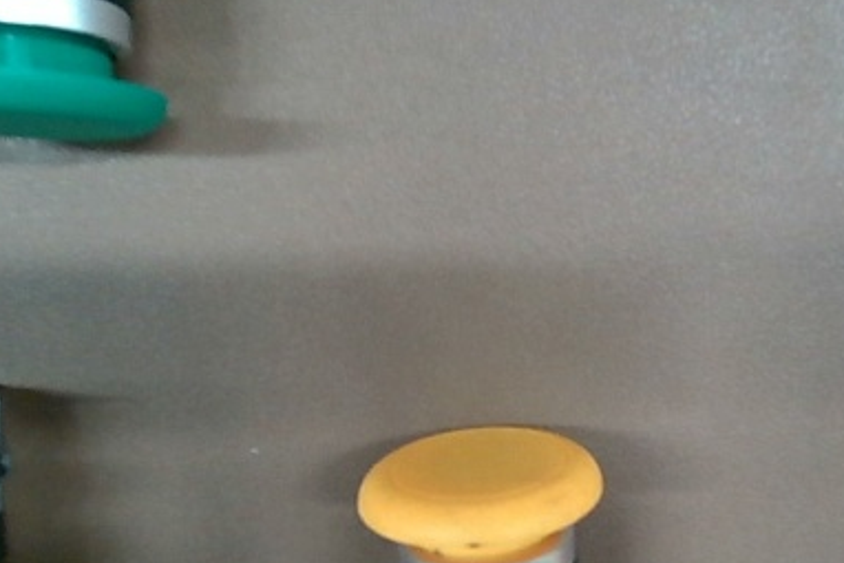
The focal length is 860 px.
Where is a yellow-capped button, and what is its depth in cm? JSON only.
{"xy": [478, 500], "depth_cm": 12.9}
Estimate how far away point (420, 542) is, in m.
0.128
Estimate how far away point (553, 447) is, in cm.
14.4
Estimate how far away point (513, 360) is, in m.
0.152
